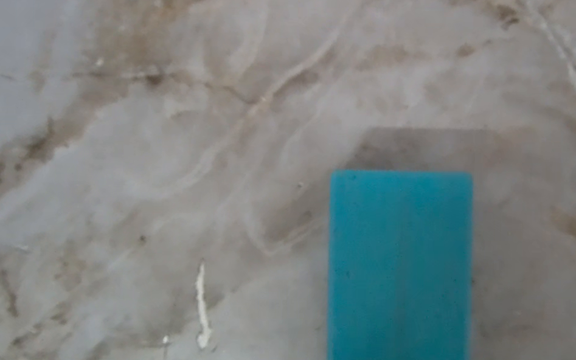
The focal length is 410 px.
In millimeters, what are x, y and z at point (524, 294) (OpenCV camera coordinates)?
(55, 25, 85)

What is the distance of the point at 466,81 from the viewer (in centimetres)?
8.9

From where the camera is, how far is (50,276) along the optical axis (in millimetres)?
113

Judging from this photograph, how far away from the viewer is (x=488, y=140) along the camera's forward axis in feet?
0.286

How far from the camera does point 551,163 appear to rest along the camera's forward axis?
0.083 m

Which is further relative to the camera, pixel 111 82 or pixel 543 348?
pixel 111 82

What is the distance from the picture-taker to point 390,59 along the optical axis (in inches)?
3.67

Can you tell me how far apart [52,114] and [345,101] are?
6.8cm

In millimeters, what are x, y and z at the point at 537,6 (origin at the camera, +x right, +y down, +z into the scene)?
(58, -38, 85)

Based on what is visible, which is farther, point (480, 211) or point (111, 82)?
point (111, 82)

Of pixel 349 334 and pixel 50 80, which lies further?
pixel 50 80

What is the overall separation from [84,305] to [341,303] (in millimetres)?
64

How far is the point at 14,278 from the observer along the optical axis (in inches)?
4.54

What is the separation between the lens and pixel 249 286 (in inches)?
3.99

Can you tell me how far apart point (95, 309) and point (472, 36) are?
0.349 ft

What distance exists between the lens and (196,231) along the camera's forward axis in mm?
105

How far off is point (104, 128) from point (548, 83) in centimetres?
10.4

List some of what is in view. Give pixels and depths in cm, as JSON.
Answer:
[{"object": "marble tabletop", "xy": [74, 85], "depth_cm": 11.2}, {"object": "long teal wooden block", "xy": [399, 287], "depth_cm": 7.8}]
